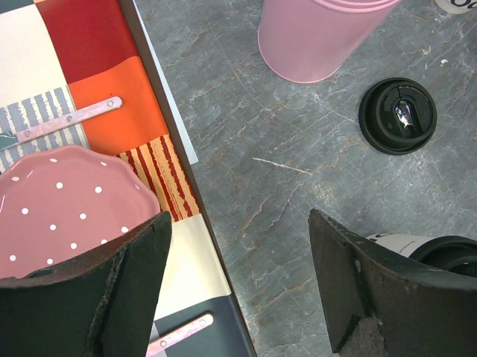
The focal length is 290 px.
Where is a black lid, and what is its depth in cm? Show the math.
Position in the image: (398, 113)
Edges: (358, 116), (436, 116)
Span in the image = 436 - 358 = 78 px
True span ≈ 8.3 cm
Distance = focal length * true span / span in the image = 290 * 8.3 / 78 = 30.9 cm
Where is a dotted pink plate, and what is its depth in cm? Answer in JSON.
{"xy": [70, 198], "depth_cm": 30.7}
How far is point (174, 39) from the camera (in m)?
0.329
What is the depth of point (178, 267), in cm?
31.7
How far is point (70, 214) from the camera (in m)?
0.307
